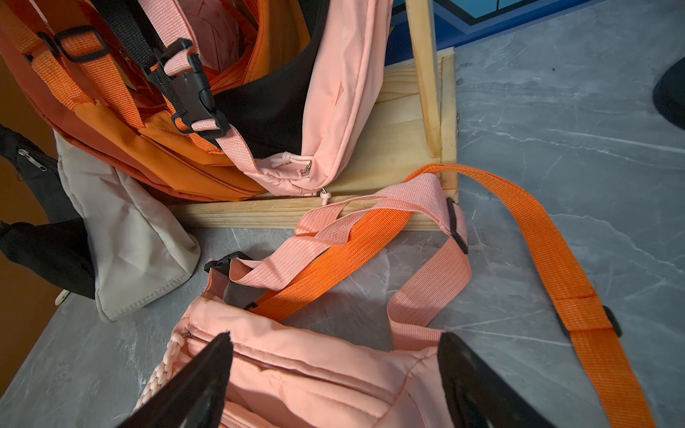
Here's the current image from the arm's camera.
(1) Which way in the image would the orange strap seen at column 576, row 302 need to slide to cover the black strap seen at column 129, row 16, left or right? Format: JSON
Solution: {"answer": "left"}
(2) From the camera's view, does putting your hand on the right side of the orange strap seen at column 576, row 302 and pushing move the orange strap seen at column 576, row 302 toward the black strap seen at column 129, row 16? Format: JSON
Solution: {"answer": "yes"}
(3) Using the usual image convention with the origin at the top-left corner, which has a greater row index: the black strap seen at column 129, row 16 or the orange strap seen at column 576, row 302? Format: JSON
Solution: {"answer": "the orange strap"}
